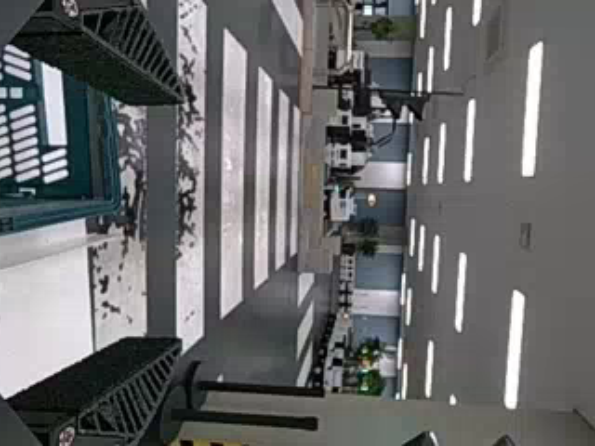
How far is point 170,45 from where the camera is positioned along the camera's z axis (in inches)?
88.92

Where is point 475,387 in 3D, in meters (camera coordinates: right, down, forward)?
(2.373, 2.205, 5.170)

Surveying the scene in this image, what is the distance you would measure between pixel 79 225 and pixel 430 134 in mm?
10033

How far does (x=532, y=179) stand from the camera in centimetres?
364.2

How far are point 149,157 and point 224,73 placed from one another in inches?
49.28

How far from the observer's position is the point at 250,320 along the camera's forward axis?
13.396 ft

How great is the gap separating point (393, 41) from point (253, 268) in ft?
38.641

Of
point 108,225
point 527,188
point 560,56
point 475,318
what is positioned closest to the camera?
point 108,225

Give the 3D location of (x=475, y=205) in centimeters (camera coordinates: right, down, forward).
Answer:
(256.6, -25.4, 560.0)

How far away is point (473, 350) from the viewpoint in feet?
17.722

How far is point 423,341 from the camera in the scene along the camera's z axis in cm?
928.6

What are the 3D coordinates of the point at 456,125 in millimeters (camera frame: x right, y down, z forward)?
(2896, -1778, 7075)

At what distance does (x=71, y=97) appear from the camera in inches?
13.99

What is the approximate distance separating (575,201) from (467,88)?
3.987m

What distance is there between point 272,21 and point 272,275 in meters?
2.863

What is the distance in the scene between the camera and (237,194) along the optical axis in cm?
349.4

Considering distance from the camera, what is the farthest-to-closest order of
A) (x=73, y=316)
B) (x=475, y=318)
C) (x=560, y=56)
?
(x=475, y=318)
(x=560, y=56)
(x=73, y=316)

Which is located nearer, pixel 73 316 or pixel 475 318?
pixel 73 316

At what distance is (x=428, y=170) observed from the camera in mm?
9720

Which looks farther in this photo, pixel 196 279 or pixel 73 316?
pixel 196 279

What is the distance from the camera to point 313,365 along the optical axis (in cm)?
881.4

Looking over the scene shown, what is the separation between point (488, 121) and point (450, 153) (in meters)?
2.369

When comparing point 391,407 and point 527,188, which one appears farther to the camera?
point 527,188
